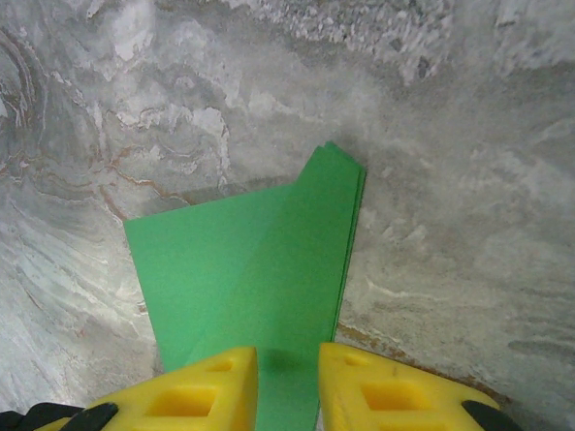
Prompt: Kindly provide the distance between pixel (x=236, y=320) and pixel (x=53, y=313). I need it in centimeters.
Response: 15.9 cm

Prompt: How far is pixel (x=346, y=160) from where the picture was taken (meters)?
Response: 0.079 m

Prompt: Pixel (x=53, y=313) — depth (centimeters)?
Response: 20.9 cm

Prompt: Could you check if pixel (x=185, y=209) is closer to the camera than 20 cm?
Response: Yes

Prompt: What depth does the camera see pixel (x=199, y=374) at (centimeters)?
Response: 7.4 cm

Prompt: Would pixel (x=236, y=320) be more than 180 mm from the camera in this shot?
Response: No

